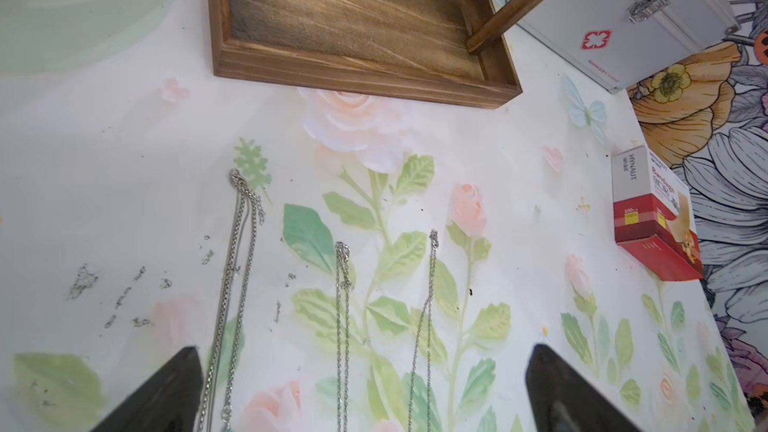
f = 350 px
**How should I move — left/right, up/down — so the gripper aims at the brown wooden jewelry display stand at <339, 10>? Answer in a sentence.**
Move 2.7 cm left and 6.3 cm up to align with the brown wooden jewelry display stand.

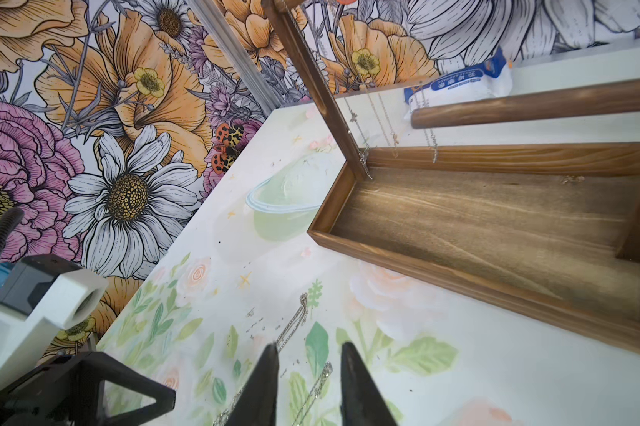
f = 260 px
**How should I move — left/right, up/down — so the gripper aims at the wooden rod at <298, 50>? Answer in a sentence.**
Move 1.4 cm left and 10.4 cm up to align with the wooden rod at <298, 50>.

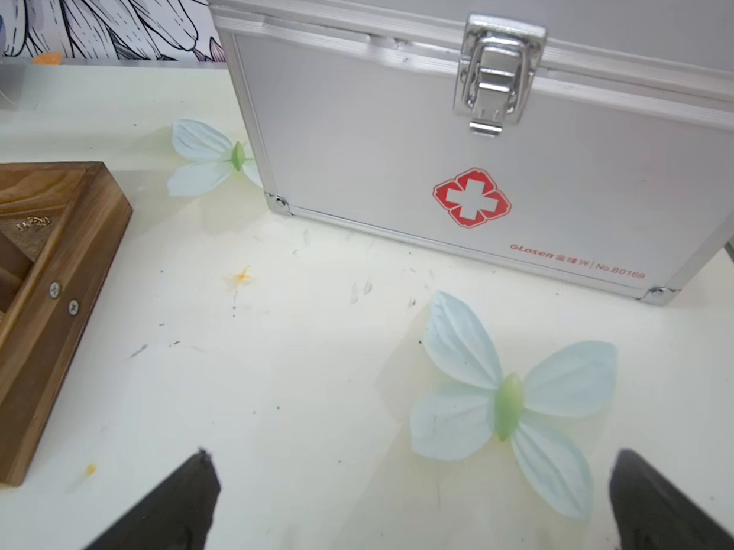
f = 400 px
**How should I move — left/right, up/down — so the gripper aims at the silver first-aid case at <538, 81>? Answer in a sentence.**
Move 4.9 cm right and 7.0 cm up to align with the silver first-aid case.

